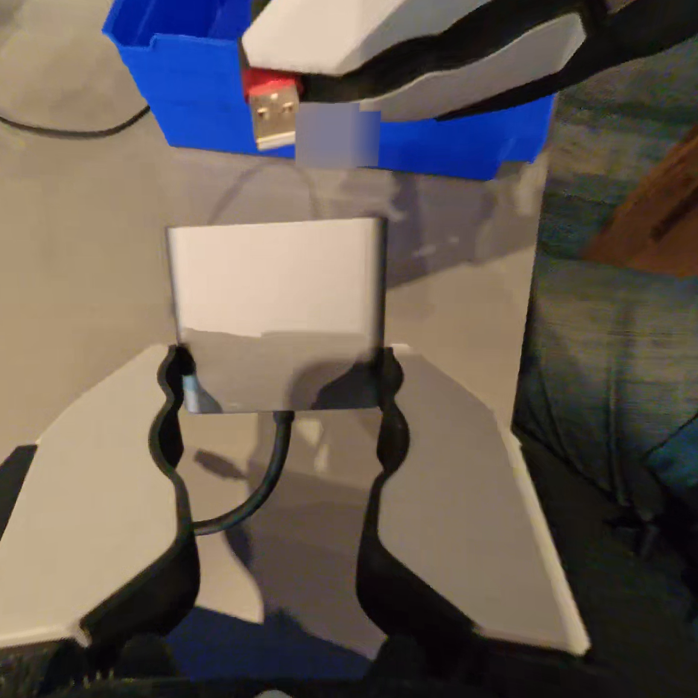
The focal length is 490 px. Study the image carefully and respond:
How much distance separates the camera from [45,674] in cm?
4.9

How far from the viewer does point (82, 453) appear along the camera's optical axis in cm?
8.1

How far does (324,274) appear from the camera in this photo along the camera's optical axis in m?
0.129

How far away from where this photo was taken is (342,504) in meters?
0.299

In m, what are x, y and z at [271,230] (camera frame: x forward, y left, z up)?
(0.124, 0.021, 0.029)

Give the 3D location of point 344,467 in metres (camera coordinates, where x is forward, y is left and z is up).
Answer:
(0.309, 0.006, -0.078)

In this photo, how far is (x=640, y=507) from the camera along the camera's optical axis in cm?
52.4

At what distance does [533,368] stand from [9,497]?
52.8cm

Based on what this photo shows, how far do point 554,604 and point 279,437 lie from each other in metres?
0.091

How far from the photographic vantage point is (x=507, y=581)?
6.8cm

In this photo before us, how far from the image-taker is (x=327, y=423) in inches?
12.59

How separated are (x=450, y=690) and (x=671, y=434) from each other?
526 millimetres

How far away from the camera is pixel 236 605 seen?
270mm

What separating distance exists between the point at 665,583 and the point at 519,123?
39.3 cm

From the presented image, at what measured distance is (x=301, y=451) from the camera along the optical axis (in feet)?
1.021

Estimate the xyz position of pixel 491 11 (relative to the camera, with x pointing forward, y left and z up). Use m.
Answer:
(0.137, -0.034, 0.084)
